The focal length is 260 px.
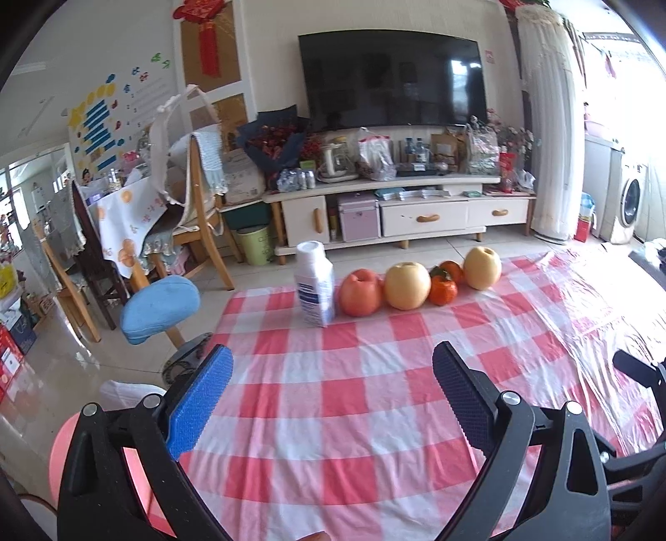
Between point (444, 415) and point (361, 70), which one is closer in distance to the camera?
point (444, 415)

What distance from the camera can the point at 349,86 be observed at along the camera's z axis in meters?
1.24

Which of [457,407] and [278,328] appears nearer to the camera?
[457,407]

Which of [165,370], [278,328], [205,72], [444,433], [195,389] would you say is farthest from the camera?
[205,72]

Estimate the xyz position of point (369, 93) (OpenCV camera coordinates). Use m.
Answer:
(0.210, -1.103, 1.266)

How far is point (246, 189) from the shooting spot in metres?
1.44

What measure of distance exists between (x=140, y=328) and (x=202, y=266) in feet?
4.18

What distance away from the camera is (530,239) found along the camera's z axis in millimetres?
1436

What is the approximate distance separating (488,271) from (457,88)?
156.1 centimetres

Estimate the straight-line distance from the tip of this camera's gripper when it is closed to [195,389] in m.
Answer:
0.07

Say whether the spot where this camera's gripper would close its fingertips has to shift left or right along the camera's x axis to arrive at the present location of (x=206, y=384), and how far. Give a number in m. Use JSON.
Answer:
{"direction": "left", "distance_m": 0.049}

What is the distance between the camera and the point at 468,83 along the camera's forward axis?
117.8 centimetres

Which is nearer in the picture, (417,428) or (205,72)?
(417,428)

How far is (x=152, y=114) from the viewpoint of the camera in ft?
4.08

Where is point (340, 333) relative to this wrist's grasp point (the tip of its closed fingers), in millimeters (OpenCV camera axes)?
(9, 57, 269)

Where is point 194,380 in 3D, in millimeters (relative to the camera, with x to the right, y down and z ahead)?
(-52, 39, 79)

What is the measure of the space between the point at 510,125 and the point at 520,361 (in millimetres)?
1922

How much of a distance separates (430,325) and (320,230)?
1142 mm

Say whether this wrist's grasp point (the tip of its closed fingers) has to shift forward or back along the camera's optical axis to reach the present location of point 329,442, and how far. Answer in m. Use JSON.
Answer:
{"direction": "forward", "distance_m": 0.113}

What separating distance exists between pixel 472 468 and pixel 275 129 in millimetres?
1606

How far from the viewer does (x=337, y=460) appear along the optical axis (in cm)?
22.3

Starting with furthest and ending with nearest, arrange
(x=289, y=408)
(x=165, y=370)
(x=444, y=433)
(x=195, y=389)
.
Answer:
(x=165, y=370) → (x=289, y=408) → (x=444, y=433) → (x=195, y=389)

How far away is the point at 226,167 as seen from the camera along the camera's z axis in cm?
140.1

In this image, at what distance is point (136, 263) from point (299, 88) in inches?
54.38

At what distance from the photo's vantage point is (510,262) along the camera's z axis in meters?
0.49

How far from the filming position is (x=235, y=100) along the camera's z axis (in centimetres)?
127.0

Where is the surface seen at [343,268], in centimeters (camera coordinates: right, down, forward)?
(4.9, -3.8, 143.2)
